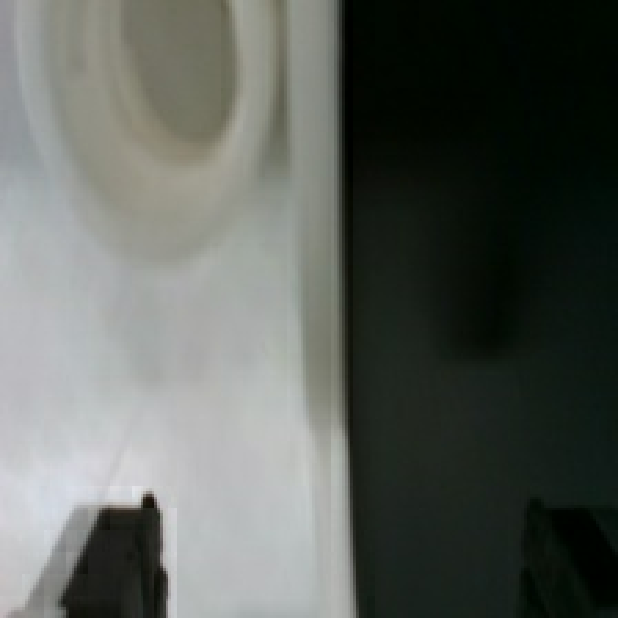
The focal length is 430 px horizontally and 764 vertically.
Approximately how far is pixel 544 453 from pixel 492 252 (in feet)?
0.111

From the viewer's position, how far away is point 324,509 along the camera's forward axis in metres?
0.110

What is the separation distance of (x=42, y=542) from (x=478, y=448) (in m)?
0.109

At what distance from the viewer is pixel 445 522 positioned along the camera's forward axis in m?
0.110

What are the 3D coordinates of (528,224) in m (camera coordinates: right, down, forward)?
(0.045, -0.009, 0.092)

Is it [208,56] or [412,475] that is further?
[412,475]

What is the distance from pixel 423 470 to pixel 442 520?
0.010 meters

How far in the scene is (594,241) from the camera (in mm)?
93

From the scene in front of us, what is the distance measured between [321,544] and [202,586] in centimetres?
3.2

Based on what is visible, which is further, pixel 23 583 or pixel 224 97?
pixel 23 583

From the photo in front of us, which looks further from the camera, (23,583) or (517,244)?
(23,583)

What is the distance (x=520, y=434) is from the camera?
0.104 metres

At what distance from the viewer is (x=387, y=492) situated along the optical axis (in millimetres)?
109

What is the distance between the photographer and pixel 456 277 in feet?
0.312

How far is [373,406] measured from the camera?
10.3 centimetres

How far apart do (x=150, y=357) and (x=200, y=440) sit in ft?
0.053

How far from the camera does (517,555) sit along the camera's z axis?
0.370ft

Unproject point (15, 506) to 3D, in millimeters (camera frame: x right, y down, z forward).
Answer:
(-74, 28, 107)

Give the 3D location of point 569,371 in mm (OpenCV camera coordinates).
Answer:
(59, 9, 100)

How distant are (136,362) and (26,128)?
35 millimetres

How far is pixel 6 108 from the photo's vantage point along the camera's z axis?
0.089 metres
